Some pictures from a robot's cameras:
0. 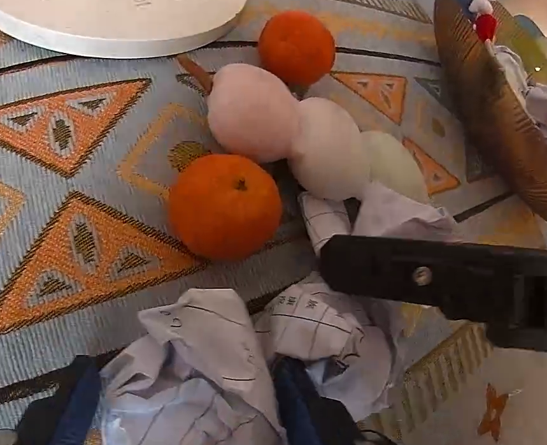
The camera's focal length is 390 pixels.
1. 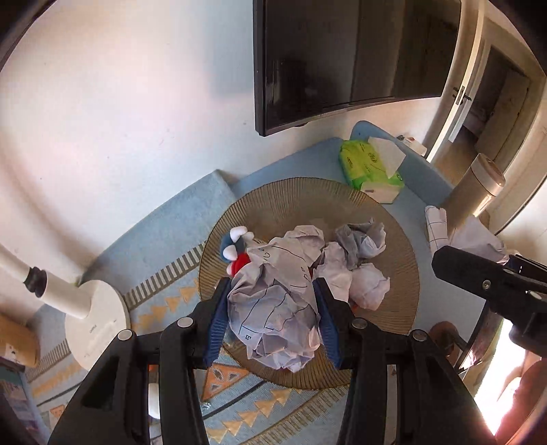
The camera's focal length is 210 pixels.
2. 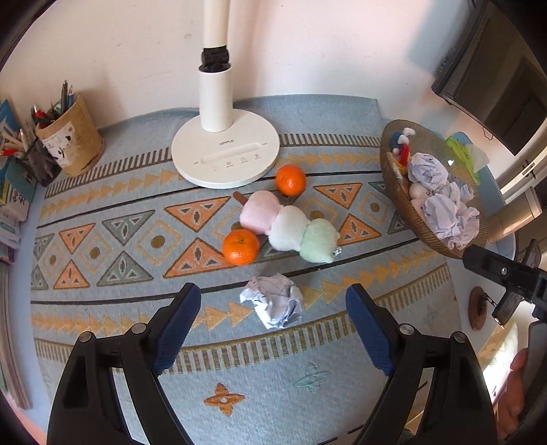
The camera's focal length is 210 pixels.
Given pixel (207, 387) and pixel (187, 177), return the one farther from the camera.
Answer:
pixel (187, 177)
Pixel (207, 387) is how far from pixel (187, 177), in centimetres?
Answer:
25.2
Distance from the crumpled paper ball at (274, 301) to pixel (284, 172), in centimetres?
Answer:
15.0
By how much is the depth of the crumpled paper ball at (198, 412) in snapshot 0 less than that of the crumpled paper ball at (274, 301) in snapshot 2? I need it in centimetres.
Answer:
8.7
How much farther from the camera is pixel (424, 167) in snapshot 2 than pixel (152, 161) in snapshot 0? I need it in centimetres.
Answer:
7.3
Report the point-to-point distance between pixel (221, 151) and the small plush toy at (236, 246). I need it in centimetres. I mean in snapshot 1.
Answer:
17.6
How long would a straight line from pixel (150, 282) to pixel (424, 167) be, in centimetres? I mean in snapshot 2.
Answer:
37.7
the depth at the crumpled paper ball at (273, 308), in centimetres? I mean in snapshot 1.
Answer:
8.9
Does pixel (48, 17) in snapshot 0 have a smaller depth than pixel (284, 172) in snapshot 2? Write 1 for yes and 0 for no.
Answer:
1
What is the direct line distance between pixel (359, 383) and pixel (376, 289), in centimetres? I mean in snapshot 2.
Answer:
12.3
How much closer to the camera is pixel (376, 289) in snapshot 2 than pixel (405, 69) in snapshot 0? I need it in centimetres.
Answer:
4.5
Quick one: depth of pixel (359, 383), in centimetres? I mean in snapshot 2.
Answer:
18.7
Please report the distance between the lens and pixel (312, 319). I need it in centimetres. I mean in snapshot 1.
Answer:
8.8
